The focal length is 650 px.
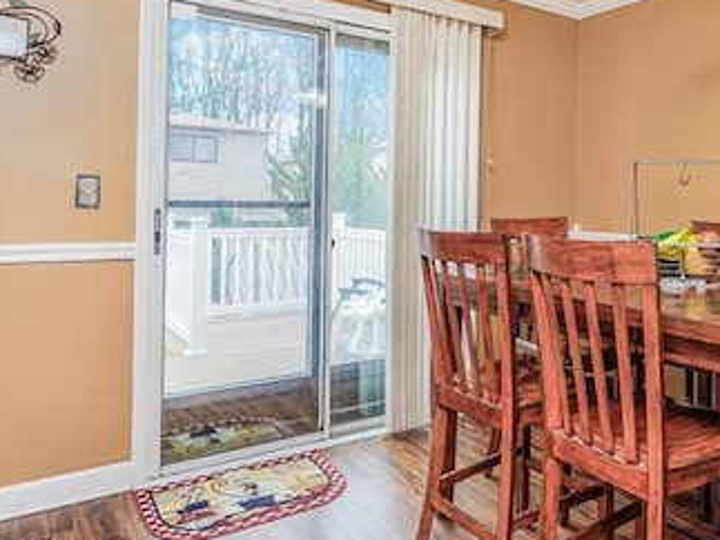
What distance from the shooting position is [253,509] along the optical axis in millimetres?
2770

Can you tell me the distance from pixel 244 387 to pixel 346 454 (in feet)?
1.92

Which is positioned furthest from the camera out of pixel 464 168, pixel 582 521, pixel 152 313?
pixel 464 168

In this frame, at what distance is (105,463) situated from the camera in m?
3.00

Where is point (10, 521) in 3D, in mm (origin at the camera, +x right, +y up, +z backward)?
(-1236, -893, -2838)

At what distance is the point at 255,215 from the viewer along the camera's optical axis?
3.23 m

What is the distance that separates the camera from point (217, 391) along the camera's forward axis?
3353mm

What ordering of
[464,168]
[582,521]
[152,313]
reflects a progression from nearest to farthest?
[582,521] < [152,313] < [464,168]

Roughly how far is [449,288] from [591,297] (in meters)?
0.61

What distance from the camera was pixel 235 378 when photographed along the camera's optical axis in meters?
3.35

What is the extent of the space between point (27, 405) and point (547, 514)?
80.9 inches

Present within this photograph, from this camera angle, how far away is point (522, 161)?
3.93 metres

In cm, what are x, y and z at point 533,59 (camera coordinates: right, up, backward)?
(110, 133, -390)

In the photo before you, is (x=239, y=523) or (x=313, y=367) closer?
(x=239, y=523)

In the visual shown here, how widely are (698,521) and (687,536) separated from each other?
76 cm

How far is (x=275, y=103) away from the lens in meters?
3.20

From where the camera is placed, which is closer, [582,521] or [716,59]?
[582,521]

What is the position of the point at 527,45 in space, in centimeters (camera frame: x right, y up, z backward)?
(104, 141, -387)

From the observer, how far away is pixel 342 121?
11.0ft

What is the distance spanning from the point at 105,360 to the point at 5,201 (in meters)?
0.72

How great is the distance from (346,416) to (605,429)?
212 centimetres

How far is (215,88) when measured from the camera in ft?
10.1

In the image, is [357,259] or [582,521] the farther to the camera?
[357,259]
